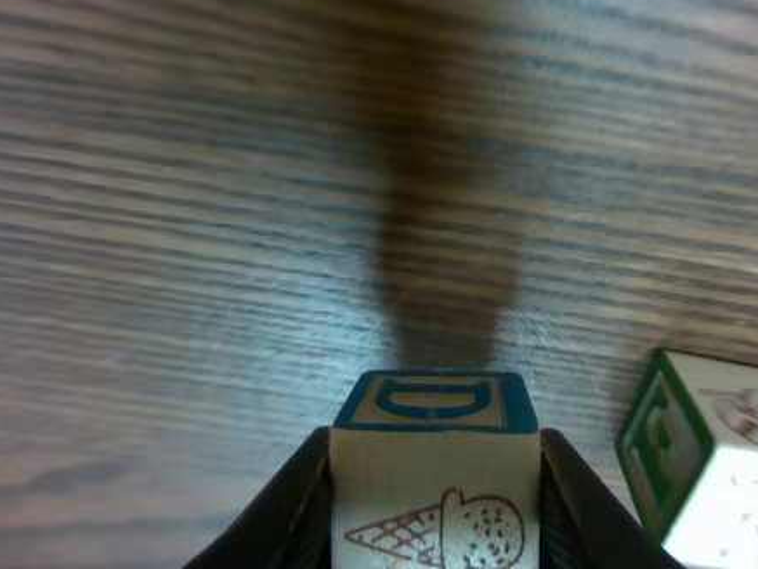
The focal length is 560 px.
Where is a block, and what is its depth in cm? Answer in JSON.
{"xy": [436, 462], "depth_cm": 7.7}
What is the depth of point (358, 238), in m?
0.11
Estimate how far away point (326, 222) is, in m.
0.11
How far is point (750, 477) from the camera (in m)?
0.10
